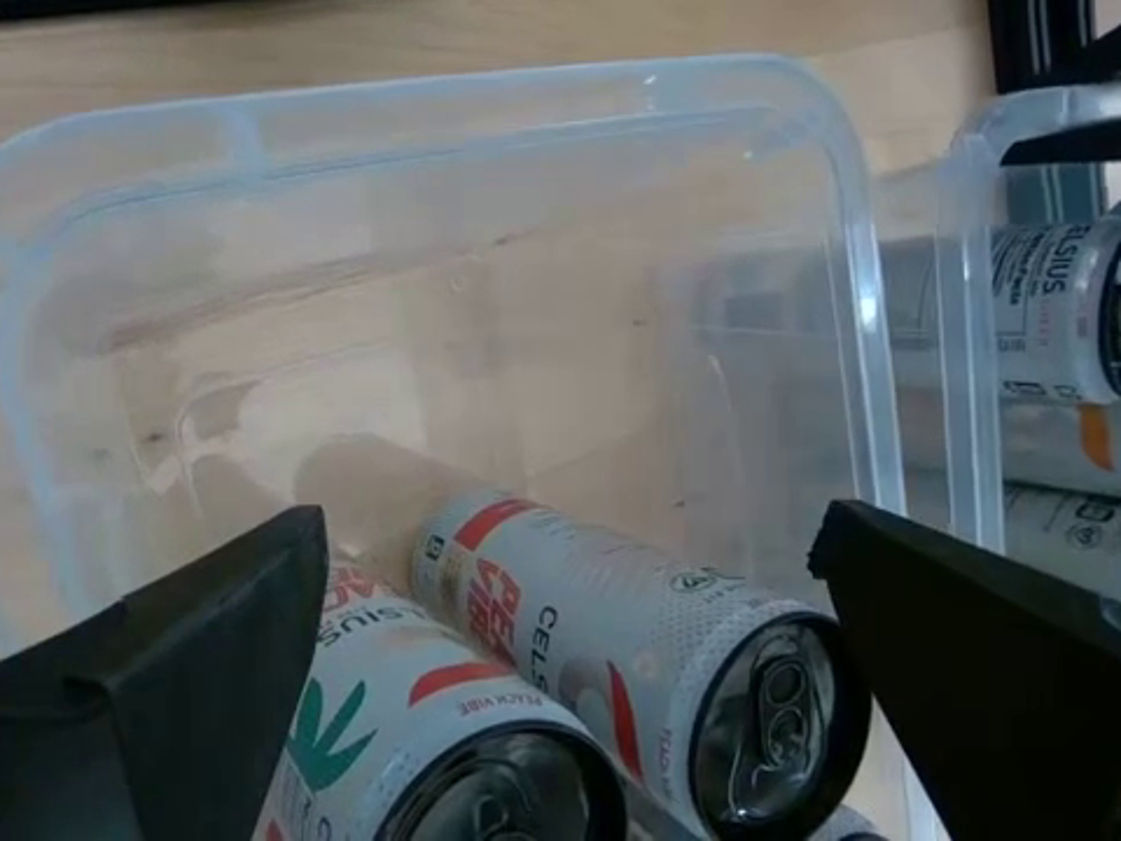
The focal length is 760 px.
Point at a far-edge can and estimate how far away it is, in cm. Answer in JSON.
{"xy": [697, 666], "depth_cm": 16.3}
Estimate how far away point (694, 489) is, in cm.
36.0
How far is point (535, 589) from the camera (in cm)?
21.0
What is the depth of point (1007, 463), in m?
0.34
